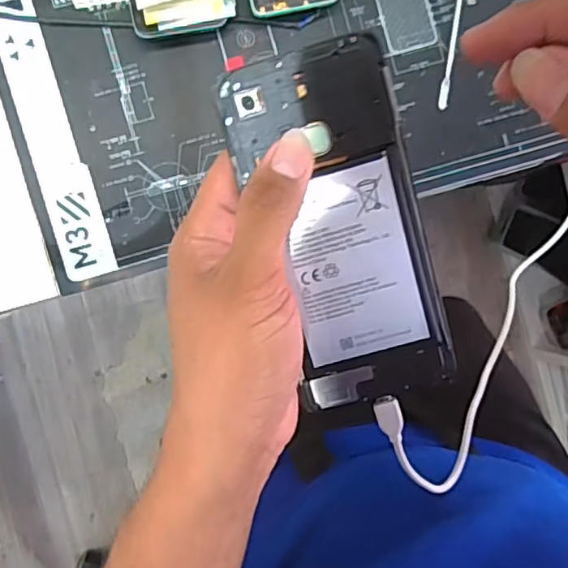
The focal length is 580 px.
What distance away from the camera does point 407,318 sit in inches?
10.52

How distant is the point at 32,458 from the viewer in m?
1.252

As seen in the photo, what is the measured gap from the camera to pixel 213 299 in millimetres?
228

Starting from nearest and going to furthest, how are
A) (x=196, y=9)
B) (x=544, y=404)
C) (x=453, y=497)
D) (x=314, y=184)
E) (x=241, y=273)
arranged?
(x=241, y=273)
(x=314, y=184)
(x=453, y=497)
(x=196, y=9)
(x=544, y=404)

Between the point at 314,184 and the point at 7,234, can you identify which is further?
the point at 7,234

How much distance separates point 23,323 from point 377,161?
1152 millimetres

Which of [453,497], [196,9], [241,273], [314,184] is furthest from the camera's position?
[196,9]

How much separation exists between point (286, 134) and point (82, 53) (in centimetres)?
32.6

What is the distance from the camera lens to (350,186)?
252 mm

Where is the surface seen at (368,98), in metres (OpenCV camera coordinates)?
(0.035, -0.077, 0.241)

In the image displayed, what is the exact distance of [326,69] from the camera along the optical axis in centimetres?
23.8

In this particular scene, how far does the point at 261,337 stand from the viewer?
0.741 ft

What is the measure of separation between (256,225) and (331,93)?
67 millimetres

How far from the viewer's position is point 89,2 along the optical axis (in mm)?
477

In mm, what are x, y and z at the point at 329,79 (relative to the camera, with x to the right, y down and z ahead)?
(18, -84, 239)

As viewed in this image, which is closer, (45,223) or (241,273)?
(241,273)

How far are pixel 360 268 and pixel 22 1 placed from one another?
1.311 ft

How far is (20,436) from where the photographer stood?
4.088 ft

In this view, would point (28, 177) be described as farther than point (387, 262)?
Yes

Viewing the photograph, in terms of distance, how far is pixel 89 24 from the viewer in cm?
48.2

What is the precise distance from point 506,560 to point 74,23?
0.488 metres

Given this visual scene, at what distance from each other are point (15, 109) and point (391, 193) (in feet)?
1.211

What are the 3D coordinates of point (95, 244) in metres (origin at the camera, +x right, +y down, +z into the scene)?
(-0.163, -0.034, 0.494)
